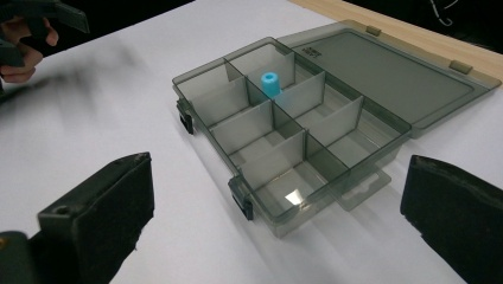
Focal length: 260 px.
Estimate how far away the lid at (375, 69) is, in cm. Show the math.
Actual size: about 19.6 cm
Opposite edges: (299, 33), (457, 109)
Size in the image = sqrt((457 - 299)^2 + (109 - 33)^2) = 175 px
Distance from the camera = focal length * actual size / size in the image = 260 * 19.6 / 175 = 29.1 cm
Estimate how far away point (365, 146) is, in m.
0.236
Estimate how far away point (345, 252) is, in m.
0.181
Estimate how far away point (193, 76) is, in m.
0.284
